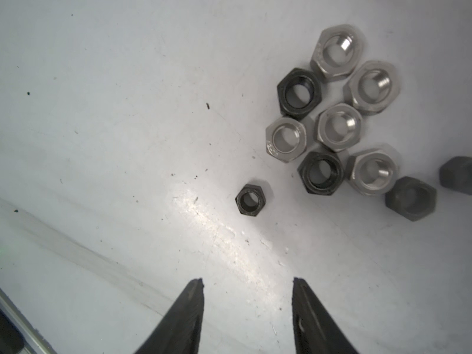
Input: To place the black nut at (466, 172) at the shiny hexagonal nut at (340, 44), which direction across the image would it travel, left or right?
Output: left
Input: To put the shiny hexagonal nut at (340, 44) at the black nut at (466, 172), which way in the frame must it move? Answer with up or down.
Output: down
